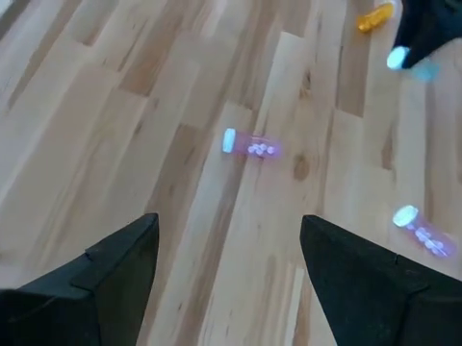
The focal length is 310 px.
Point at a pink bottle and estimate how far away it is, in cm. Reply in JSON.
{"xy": [241, 143], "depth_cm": 36.3}
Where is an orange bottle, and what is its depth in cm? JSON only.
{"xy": [370, 20], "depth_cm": 45.1}
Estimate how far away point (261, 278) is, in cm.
31.2
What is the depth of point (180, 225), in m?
0.320
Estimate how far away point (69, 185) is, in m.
0.319
